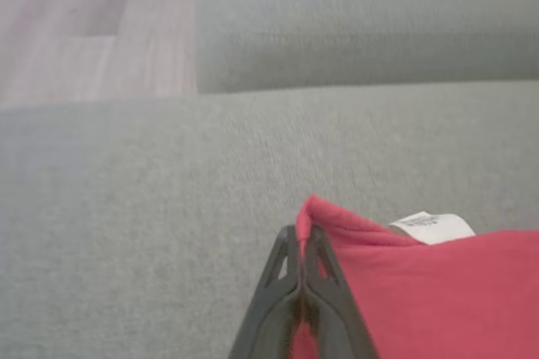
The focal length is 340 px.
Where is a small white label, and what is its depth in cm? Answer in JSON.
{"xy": [430, 228], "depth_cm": 16.3}
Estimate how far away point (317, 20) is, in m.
0.353
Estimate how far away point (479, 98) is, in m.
0.244
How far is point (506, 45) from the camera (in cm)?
38.9
